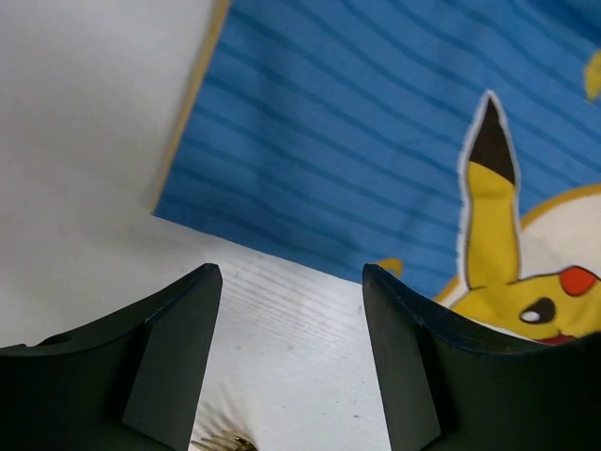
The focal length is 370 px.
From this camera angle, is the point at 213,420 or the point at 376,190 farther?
the point at 213,420

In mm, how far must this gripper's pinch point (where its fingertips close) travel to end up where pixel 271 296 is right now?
30

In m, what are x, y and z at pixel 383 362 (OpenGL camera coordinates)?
(0.026, -0.042, -0.116)

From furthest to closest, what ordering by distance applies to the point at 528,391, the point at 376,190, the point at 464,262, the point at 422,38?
the point at 464,262
the point at 376,190
the point at 422,38
the point at 528,391

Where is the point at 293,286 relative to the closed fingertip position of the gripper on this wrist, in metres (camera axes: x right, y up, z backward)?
(0.001, -0.010, -0.025)

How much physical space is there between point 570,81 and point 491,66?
0.131 ft

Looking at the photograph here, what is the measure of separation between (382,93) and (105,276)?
139mm

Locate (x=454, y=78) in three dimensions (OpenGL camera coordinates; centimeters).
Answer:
(6.2, 6.2, -14.8)

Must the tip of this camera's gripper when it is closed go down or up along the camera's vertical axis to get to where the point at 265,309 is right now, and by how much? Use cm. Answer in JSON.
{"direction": "down", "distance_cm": 2.1}

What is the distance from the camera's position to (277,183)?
153 millimetres

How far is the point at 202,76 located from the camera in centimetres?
13.5

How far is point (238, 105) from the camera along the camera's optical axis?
0.139m

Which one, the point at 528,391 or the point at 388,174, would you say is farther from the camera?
the point at 388,174

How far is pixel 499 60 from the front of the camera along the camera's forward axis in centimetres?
14.7

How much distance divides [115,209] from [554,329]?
234 mm

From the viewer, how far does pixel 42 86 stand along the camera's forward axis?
12.9 centimetres

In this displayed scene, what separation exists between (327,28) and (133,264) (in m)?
0.123

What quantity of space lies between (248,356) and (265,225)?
0.071m

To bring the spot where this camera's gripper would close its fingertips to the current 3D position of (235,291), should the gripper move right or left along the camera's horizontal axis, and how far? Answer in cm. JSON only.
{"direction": "left", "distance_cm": 2.6}

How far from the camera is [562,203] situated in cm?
18.1

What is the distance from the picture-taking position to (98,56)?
12.9 centimetres

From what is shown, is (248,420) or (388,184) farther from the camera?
(248,420)

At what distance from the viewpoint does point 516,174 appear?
0.560 ft

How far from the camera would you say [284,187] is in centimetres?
15.4

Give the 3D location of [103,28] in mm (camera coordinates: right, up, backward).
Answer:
(-69, 70, -126)

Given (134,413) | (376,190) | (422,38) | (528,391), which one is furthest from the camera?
(376,190)

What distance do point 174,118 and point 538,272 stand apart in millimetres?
192
